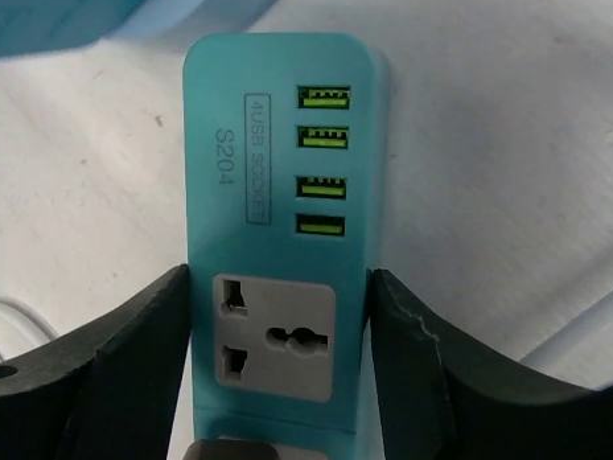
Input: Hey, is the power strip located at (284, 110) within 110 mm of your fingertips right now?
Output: yes
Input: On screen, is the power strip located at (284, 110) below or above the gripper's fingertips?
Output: above
